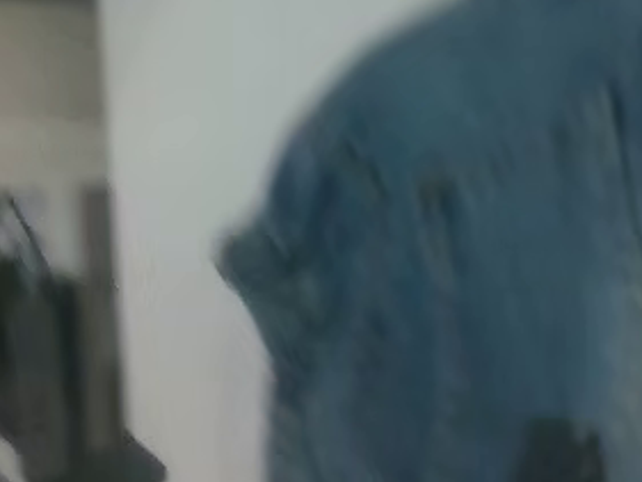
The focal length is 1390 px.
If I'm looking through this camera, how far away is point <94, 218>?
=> The camera is 162.7 cm from point <94, 218>.
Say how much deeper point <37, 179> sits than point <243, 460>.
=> I'd say 28.7 cm.
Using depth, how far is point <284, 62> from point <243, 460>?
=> Around 20.2 cm.
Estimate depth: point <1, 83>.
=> I'd estimate 92.0 cm.
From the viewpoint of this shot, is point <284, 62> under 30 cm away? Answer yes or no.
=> No.
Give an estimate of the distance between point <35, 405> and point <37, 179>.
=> Best guess: 83.4 cm.
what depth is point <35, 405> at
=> The depth is 175.4 cm.
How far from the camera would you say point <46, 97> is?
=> It's about 93.0 cm away.
